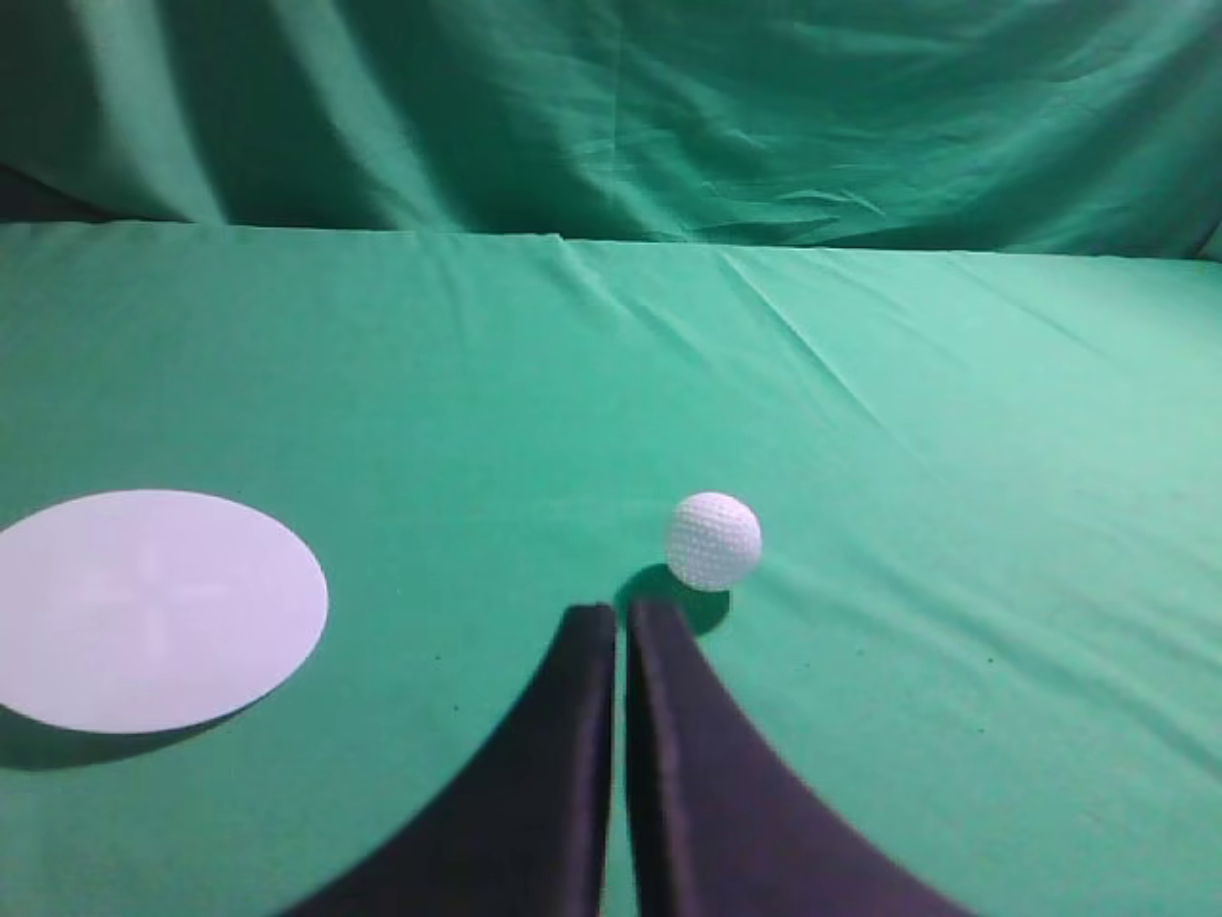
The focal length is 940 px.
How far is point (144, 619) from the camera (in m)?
0.326
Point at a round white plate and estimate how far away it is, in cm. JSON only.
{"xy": [159, 610], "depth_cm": 33.1}
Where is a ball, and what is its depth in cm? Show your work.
Position in the image: (715, 543)
Edge pixels: (714, 493), (714, 591)
Size in the image = 591 - 493 = 98 px
Physical size ≈ 3.9 cm
Distance = focal length * physical size / size in the image = 940 * 3.9 / 98 = 37.4 cm
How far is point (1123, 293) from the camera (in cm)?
80.0
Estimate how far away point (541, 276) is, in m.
0.667
